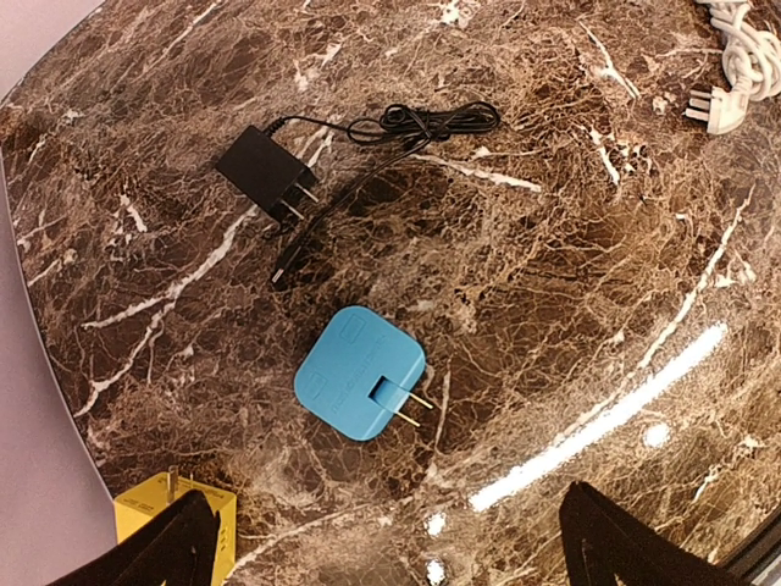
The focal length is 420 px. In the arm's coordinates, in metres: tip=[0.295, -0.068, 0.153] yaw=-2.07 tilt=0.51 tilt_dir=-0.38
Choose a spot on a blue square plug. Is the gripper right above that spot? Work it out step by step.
Blue square plug: at (356, 379)
Where the gripper would land: (404, 411)
Offset right in the picture ≈ -0.025 m
Offset up in the picture ≈ 0.021 m
Picture right, in the arm's axes = (cos(yaw), sin(yaw)) = (cos(-2.07), sin(-2.07)) = (-0.479, -0.878)
Picture up, in the arm's axes = (-sin(yaw), cos(yaw)) = (0.878, -0.479)
Move = offset right * picture right + offset up * picture up = -0.025 * (-0.479, -0.878) + 0.021 * (0.878, -0.479) = (0.030, 0.012) m
New position = tip + move = (0.295, -0.068) + (0.030, 0.012) = (0.325, -0.056) m
Length of the move = sqrt(0.030^2 + 0.012^2) = 0.032 m
Lined up (within 0.02 m)? 0.032 >= 0.02, so no
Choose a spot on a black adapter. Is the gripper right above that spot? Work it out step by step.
Black adapter: at (270, 176)
Where the gripper would land: (404, 411)
Offset right in the picture ≈ -0.071 m
Offset up in the picture ≈ 0.132 m
Picture right, in the arm's axes = (cos(yaw), sin(yaw)) = (cos(-2.07), sin(-2.07)) = (-0.479, -0.878)
Picture up, in the arm's axes = (-sin(yaw), cos(yaw)) = (0.878, -0.479)
Move = offset right * picture right + offset up * picture up = -0.071 * (-0.479, -0.878) + 0.132 * (0.878, -0.479) = (0.150, -0.001) m
New position = tip + move = (0.295, -0.068) + (0.150, -0.001) = (0.445, -0.069) m
Length of the move = sqrt(0.150^2 + (-0.001)^2) = 0.150 m
Lined up (within 0.02 m)? 0.150 >= 0.02, so no
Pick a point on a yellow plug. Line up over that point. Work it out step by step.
Yellow plug: at (137, 506)
Where the gripper would land: (404, 411)
Offset right in the picture ≈ -0.149 m
Offset up in the picture ≈ -0.055 m
Picture right, in the arm's axes = (cos(yaw), sin(yaw)) = (cos(-2.07), sin(-2.07)) = (-0.479, -0.878)
Picture up, in the arm's axes = (-sin(yaw), cos(yaw)) = (0.878, -0.479)
Move = offset right * picture right + offset up * picture up = -0.149 * (-0.479, -0.878) + (-0.055) * (0.878, -0.479) = (0.023, 0.157) m
New position = tip + move = (0.295, -0.068) + (0.023, 0.157) = (0.318, 0.089) m
Length of the move = sqrt(0.023^2 + 0.157^2) = 0.159 m
Lined up to begin with (within 0.02 m)? 0.159 >= 0.02, so no
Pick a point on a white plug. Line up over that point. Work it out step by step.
White plug: at (723, 109)
Where the gripper would land: (404, 411)
Offset right in the picture ≈ 0.223 m
Offset up in the picture ≈ 0.184 m
Picture right, in the arm's axes = (cos(yaw), sin(yaw)) = (cos(-2.07), sin(-2.07)) = (-0.479, -0.878)
Picture up, in the arm's axes = (-sin(yaw), cos(yaw)) = (0.878, -0.479)
Move = offset right * picture right + offset up * picture up = 0.223 * (-0.479, -0.878) + 0.184 * (0.878, -0.479) = (0.055, -0.284) m
New position = tip + move = (0.295, -0.068) + (0.055, -0.284) = (0.350, -0.352) m
Length of the move = sqrt(0.055^2 + (-0.284)^2) = 0.289 m
Lined up to begin with (within 0.02 m)? 0.289 >= 0.02, so no
